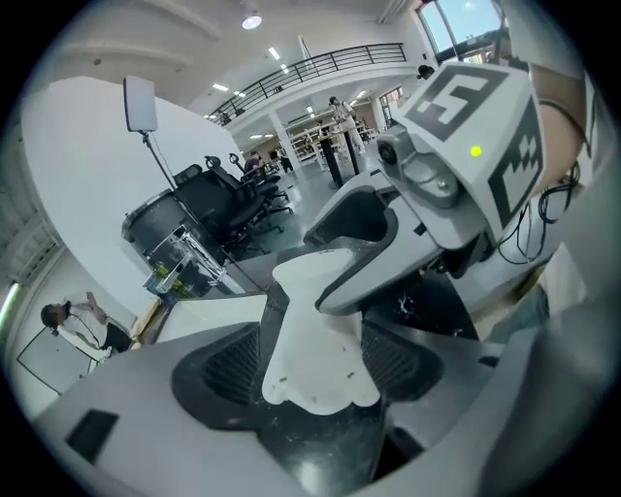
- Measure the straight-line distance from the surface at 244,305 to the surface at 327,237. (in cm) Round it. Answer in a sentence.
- The distance from the surface at 244,305 to the surface at 327,237 is 24cm.
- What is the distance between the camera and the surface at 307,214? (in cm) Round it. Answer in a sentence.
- In this image, the depth of the surface at 307,214 is roughly 190cm.
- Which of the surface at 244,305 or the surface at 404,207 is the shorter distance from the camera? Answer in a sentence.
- Between the surface at 244,305 and the surface at 404,207, the one more in the foreground is the surface at 404,207.
